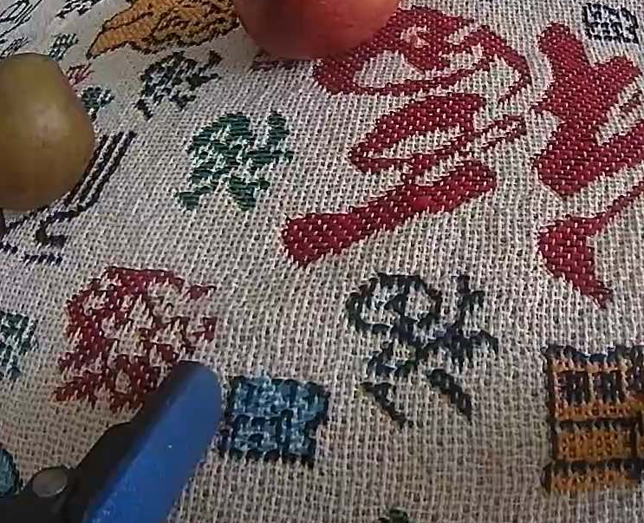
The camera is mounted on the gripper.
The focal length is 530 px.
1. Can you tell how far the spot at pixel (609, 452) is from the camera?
Approximately 3.8 inches.
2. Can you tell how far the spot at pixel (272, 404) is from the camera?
Approximately 4.6 inches.
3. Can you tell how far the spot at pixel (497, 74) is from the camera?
Approximately 6.5 inches.
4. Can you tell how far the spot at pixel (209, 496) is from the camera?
Approximately 4.3 inches.
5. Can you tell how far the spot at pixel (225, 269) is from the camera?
Approximately 5.5 inches.
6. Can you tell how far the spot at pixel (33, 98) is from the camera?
Approximately 5.3 inches.
